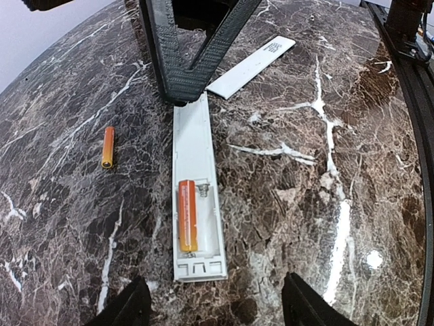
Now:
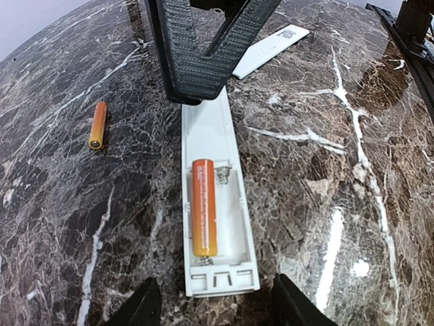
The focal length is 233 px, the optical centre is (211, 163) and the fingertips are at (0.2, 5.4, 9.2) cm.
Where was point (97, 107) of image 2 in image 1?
[106, 132]
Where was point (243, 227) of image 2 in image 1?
[216, 230]
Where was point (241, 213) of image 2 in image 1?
[215, 220]
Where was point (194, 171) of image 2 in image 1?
[180, 189]
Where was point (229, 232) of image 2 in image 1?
[207, 233]
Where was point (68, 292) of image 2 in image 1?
[91, 281]
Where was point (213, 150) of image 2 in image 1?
[196, 171]
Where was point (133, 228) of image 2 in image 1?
[139, 231]
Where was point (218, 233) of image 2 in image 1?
[198, 234]
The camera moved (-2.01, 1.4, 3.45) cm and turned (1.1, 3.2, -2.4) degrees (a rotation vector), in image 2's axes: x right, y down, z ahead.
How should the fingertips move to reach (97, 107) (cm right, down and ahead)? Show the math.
In image 1: (106, 132)
Lens distortion: too large to triangulate
Estimated depth ≈ 16.5 cm
Right of the camera ≈ -8.9 cm
Down from the camera ≈ -4.4 cm
Offset = (right, down, depth) - fingertips = (-8.9, -4.4, 16.5) - (0.2, 5.4, 9.2) = (-9.1, -9.8, 7.3) cm
Would the fingertips close on that exact spot? no
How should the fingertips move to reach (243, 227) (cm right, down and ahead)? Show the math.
In image 1: (216, 230)
Lens distortion: small
Corrected for the turn = (216, 230) rotated by (-1.1, -3.2, 2.4) degrees = (200, 235)
Shift in x = 200 - 243 = -43 px
Pixels from centre = 200 - 211 = -11 px
Depth = (focal length * move right - pixels from centre * move ahead) / shift = (233 * (-2.01) - (-11) * 3.45) / (-43) = (-468.33 - (-37.95)) / (-43) = -430.38 / (-43) = 10.0 cm
Right of the camera = (x - centre x) * depth / focal length = (243 - 211) * 10.0 / 233 = 1.4 cm
Down from the camera = (y - centre y) * depth / focal length = (227 - 163) * 10.0 / 233 = 2.7 cm
Offset = (right, down, depth) - fingertips = (1.4, 2.7, 10.0) - (0.2, 5.4, 9.2) = (1.2, -2.7, 0.8) cm
Would the fingertips close on that exact spot? no
